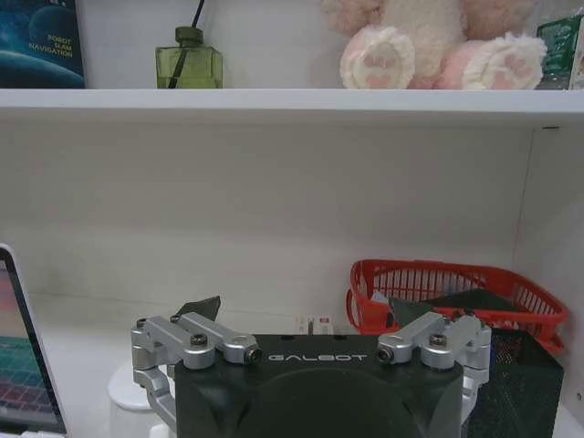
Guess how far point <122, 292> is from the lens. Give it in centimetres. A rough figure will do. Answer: 67 centimetres
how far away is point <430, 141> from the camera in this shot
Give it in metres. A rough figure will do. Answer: 0.54 metres
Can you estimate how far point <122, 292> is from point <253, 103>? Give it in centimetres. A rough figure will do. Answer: 50 centimetres
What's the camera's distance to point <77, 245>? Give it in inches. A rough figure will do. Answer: 26 inches
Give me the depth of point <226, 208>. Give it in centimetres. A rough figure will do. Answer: 61 centimetres
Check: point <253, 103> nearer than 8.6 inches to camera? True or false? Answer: False
